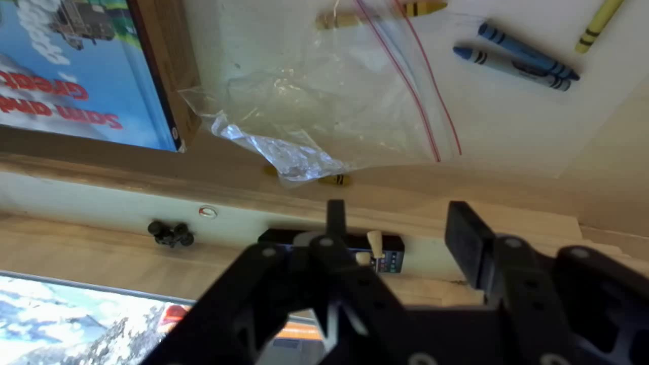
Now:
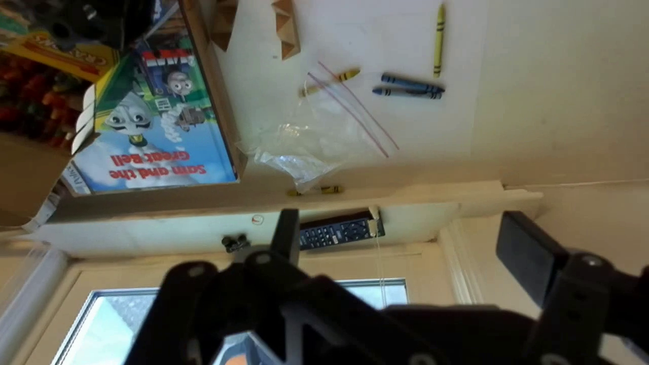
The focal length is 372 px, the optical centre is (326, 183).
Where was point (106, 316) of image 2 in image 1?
out of view
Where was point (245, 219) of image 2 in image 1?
[188, 207]
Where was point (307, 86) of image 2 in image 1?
[338, 11]
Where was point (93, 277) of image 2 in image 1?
out of view
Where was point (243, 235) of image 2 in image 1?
[184, 225]
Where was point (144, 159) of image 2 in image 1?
[2, 81]
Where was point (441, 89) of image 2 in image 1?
[574, 75]
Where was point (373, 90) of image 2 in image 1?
[456, 47]
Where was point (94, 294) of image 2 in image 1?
out of view
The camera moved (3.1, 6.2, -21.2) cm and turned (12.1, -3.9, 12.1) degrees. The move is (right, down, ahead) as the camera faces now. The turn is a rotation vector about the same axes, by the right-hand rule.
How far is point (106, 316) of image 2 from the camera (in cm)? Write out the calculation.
In image 1: out of view, so can't triangulate
Depth ≈ 57.1 cm
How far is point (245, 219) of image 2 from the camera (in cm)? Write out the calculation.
In image 1: (188, 207)
Lens distortion: small
With the camera's turn undone = (188, 207) rotated by (-12.1, 3.9, -12.1) degrees = (227, 313)
Disparity in y = 313 − 219 = 94 px
Pixels from centre = 313 − 183 = 130 px
Depth = (focal length × move down − pixels from centre × move ahead) / disparity = (372 × 6.2 − 130 × (-21.2)) / 94 = (2306.4 − (-2756)) / 94 = 5062.4 / 94 = 53.9 cm
